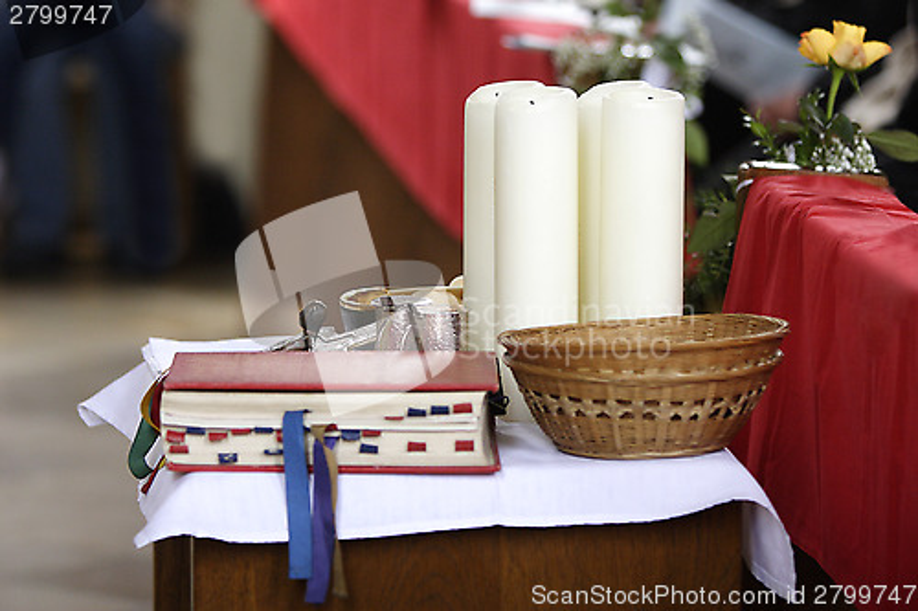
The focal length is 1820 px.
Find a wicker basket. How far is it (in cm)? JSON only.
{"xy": [647, 380], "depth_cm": 132.3}
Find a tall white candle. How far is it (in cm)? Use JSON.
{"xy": [535, 211], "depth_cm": 146.6}
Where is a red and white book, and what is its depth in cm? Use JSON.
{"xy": [333, 399], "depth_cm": 133.7}
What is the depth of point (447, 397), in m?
1.34
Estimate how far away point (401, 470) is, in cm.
136.2
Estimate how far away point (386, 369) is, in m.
1.36
